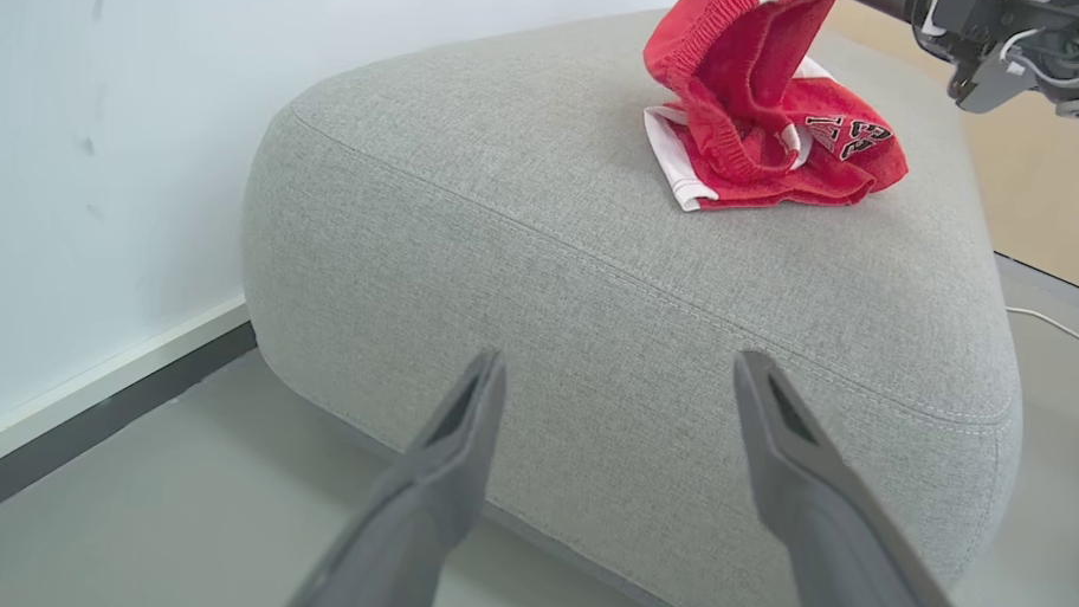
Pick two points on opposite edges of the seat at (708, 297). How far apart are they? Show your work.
True span ≈ 50.5 cm
Opposite edges: (319, 84), (1018, 467)
Apparent span = √((1018 - 319)² + (467 - 84)²) = 797 px
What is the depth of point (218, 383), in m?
0.56
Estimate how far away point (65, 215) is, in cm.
38.8
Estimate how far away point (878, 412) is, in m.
0.31
